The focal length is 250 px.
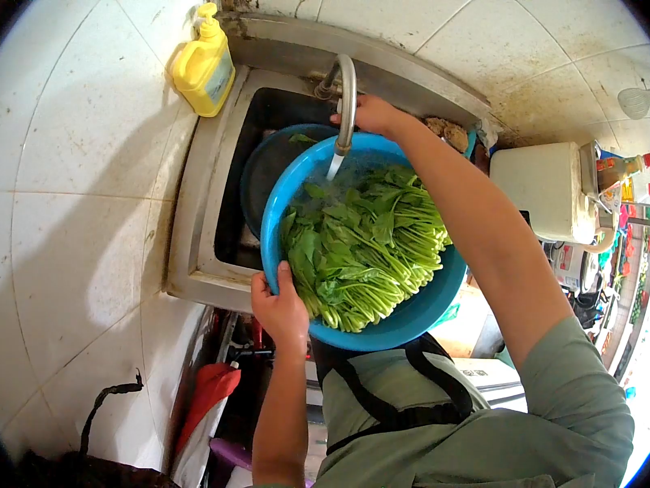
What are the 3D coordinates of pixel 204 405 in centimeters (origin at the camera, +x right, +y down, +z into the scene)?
(-39.3, 52.4, 61.7)

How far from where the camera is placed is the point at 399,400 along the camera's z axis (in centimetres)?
30.5

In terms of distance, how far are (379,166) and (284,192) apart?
0.190 m

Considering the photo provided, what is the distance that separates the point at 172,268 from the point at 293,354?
1.073 feet

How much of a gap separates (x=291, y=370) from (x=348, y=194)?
0.318m

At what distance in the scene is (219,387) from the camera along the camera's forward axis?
676 mm

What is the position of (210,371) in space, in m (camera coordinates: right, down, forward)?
(-0.417, 0.464, 0.754)

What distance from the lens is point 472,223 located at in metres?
0.253

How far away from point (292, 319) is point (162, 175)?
344mm

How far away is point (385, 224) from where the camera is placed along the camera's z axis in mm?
399

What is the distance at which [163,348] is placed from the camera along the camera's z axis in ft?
1.648

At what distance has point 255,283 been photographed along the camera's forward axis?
15.07 inches

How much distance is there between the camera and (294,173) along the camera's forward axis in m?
0.404

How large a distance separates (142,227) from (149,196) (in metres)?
0.054

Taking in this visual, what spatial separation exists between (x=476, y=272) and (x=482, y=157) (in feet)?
1.597

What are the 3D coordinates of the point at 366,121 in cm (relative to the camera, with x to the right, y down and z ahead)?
(7.1, -21.0, 38.7)

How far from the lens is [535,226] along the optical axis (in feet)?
1.448

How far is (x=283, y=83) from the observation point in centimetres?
47.2
